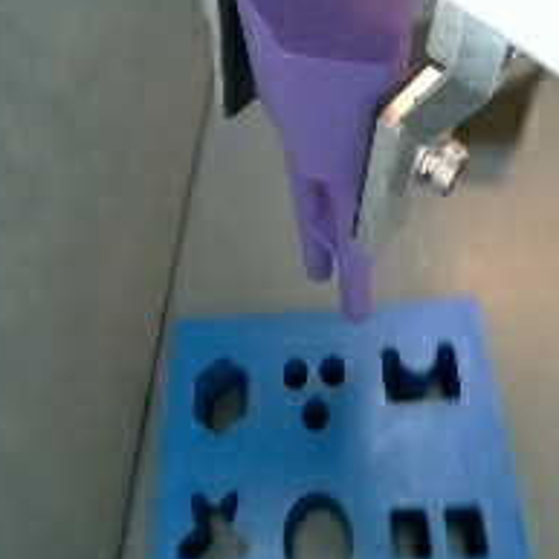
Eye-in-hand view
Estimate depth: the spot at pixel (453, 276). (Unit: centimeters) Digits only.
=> 39.6
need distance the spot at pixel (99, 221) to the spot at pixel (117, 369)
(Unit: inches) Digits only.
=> 3.8
